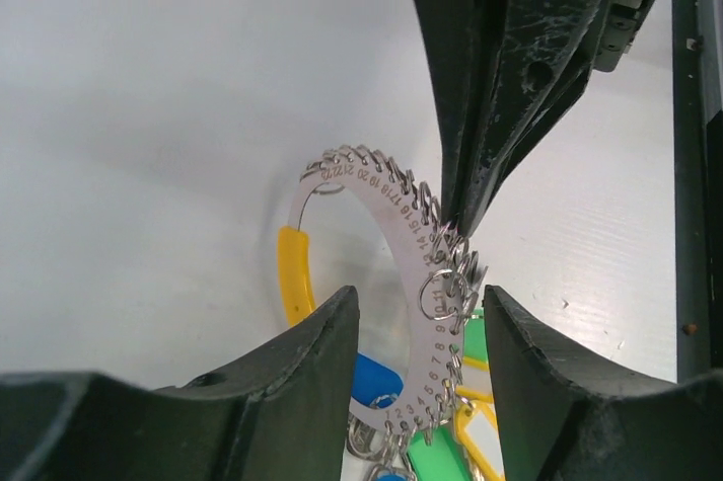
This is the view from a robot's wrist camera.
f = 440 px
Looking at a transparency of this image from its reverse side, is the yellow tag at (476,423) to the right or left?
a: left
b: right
a
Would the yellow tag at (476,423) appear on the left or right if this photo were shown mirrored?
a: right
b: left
b
